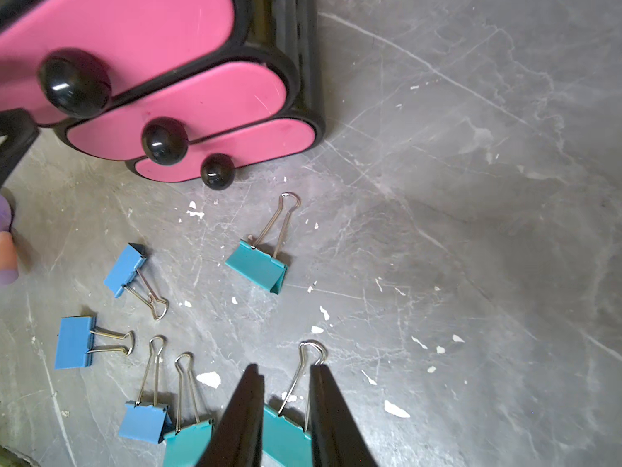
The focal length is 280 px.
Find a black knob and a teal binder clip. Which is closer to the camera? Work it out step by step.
Black knob: pixel (72, 75), depth ≈ 13.5 cm
Teal binder clip: pixel (254, 263), depth ≈ 24.1 cm
Compare the depths: 13.5 < 24.1
Closer: black knob
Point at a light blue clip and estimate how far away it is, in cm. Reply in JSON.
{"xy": [146, 424], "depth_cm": 24.9}
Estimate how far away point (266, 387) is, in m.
0.23
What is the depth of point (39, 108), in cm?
17.3
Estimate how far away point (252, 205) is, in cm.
27.0
